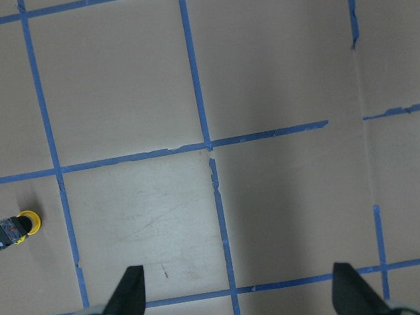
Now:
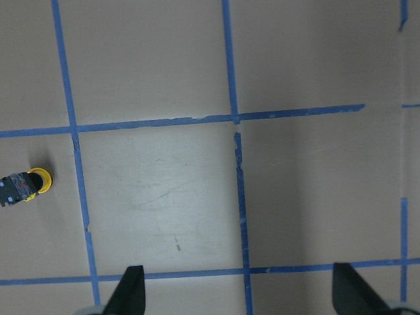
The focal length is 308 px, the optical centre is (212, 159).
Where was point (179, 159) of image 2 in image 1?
[159, 189]
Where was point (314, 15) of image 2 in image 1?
[270, 45]
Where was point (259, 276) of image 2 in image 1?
[246, 295]
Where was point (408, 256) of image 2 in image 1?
[387, 262]
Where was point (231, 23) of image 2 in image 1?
[194, 60]
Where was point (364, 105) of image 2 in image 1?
[328, 121]
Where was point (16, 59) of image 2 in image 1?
[0, 111]
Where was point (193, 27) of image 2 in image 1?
[160, 67]
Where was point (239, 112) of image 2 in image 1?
[211, 139]
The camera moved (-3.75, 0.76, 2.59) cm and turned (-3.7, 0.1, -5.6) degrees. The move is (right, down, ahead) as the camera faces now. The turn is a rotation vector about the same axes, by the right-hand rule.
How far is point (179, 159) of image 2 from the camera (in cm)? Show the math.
Same point in image 1: (159, 189)
Lens distortion: small
Without the rotation = (159, 189) rotated by (3.7, -0.1, 5.6) degrees = (157, 164)
Parallax in x = 157 − 179 = -22 px
Pixels from centre = 157 − 212 = -55 px
Depth = (focal length × move right − pixels from centre × move ahead) ÷ parallax = (308 × (-3.75) − (-55) × 2.59) ÷ (-22) = (-1155 − (-142.45)) ÷ (-22) = -1012.55 ÷ (-22) = 46.0 cm
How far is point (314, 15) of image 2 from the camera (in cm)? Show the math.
Same point in image 1: (270, 45)
Lens distortion: small
Without the rotation = (270, 45) rotated by (3.7, -0.1, 5.6) degrees = (283, 28)
Parallax in x = 283 − 314 = -31 px
Pixels from centre = 283 − 212 = 71 px
Depth = (focal length × move right − pixels from centre × move ahead) ÷ parallax = (308 × (-3.75) − 71 × 2.59) ÷ (-31) = (-1155 − 183.89) ÷ (-31) = -1338.89 ÷ (-31) = 43.2 cm
